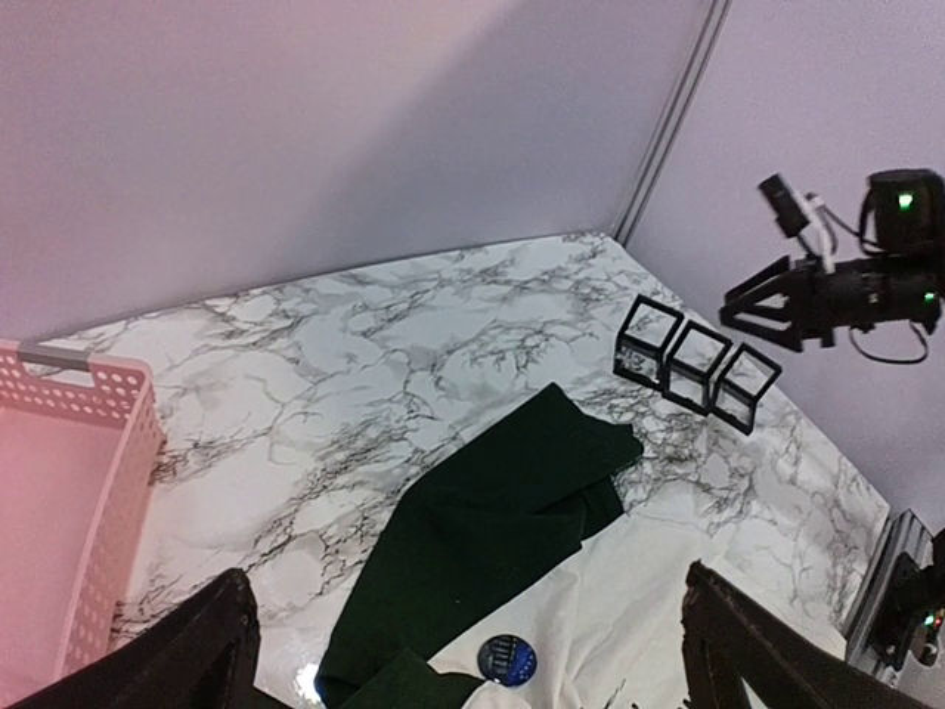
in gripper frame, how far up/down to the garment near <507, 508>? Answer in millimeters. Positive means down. 215
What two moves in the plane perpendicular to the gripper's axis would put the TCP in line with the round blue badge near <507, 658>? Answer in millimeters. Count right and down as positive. (28, 255)
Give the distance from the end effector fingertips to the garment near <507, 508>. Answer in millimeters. 339
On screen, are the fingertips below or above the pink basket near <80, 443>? below
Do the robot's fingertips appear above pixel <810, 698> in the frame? yes
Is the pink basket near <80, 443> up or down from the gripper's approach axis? down
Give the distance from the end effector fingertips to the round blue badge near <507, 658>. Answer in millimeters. 289
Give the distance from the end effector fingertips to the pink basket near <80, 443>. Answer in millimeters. 433
